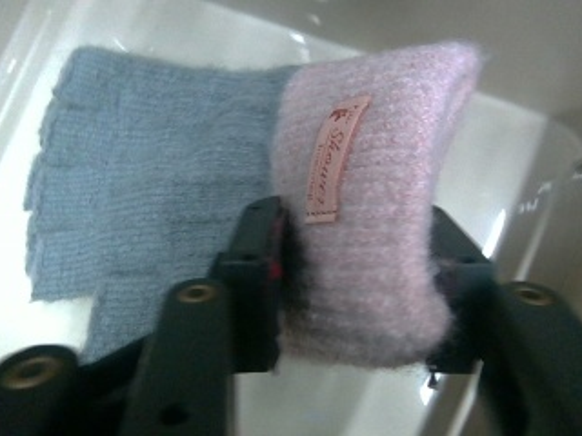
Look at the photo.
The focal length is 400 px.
- Could you estimate how far the spot at x=581, y=282 is from the camera?
- Approx. 13.2 cm
- Tell me how far it is between the spot at x=146, y=297 and the spot at x=581, y=282.
- Approx. 14.3 cm
- How far is the spot at x=213, y=238 from where the picture was taken?
- Approx. 12.4 cm
- the depth at the spot at x=313, y=287?
- Approx. 8.7 cm
- Estimate the true distance between the spot at x=213, y=238 and the spot at x=517, y=117.
- Approx. 11.6 cm
